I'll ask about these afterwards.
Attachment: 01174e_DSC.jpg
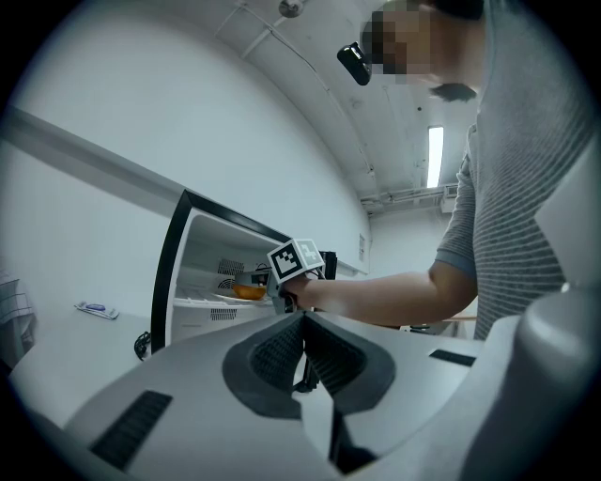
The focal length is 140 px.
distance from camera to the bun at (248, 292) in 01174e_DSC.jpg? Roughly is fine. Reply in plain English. The range from the camera to the bun at (248, 292) in 01174e_DSC.jpg is 0.3 m.
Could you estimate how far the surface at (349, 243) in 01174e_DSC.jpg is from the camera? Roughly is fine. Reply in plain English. Along the camera's viewing axis, the surface at (349, 243) in 01174e_DSC.jpg is 2.3 m out.
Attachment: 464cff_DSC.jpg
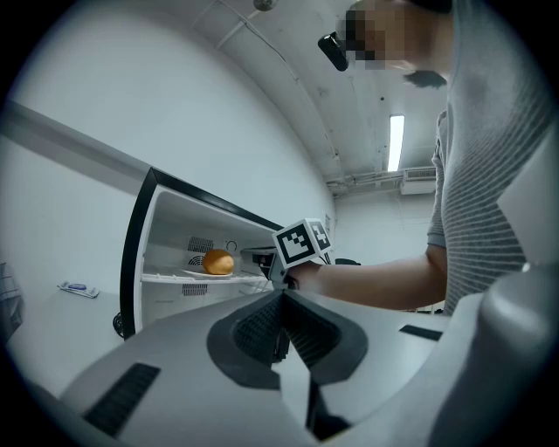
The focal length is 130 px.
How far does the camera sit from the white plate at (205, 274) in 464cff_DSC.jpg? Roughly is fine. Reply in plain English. From the lens, the white plate at (205, 274) in 464cff_DSC.jpg is about 0.3 m away.
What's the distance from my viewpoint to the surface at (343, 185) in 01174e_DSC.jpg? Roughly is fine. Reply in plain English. From the lens, the surface at (343, 185) in 01174e_DSC.jpg is about 2.3 m away.
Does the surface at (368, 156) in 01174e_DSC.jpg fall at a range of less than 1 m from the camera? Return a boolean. False
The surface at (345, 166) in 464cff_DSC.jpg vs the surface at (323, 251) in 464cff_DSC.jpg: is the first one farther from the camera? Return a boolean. True
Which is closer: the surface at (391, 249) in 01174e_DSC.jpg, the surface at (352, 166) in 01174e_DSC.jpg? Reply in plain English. From the camera's viewpoint, the closer of the surface at (391, 249) in 01174e_DSC.jpg and the surface at (352, 166) in 01174e_DSC.jpg is the surface at (352, 166) in 01174e_DSC.jpg.
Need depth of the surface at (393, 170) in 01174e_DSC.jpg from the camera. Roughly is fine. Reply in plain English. Measured from the camera, the surface at (393, 170) in 01174e_DSC.jpg is 2.2 m away.
